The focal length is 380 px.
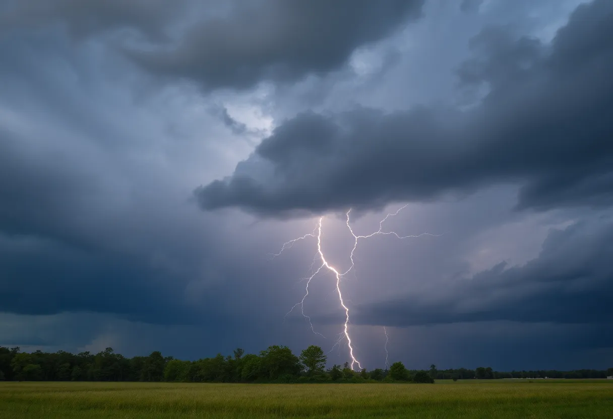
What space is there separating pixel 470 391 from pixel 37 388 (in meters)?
47.8

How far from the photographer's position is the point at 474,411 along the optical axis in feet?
65.0

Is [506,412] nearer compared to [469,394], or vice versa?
[506,412]

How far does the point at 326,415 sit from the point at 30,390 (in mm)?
37506

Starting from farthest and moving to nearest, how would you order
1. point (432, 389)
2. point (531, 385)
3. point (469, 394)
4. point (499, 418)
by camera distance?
point (531, 385)
point (432, 389)
point (469, 394)
point (499, 418)

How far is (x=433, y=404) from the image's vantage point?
2406 cm

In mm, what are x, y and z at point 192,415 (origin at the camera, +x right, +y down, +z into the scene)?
(-5752, 10419, 19391)

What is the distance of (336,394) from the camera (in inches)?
1204

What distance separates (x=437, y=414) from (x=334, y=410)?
5.54m

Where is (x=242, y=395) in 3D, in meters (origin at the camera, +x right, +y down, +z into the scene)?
(-4.87, 14.19, 29.28)

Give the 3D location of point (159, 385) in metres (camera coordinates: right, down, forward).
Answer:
(-24.23, 28.95, 62.97)

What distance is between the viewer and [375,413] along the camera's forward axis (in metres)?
20.3

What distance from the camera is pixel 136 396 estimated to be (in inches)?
1072

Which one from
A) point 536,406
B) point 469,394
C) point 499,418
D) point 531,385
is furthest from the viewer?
point 531,385

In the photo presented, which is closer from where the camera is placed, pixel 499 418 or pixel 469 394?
pixel 499 418

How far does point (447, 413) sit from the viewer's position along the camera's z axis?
19.4m

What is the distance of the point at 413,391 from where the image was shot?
116ft

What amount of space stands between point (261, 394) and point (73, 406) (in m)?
13.1

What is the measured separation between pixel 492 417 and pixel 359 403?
8045 mm

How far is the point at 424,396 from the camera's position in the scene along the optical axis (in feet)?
89.0

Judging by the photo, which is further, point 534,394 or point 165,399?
point 534,394

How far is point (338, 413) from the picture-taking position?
20156 mm

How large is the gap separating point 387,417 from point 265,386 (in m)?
48.7
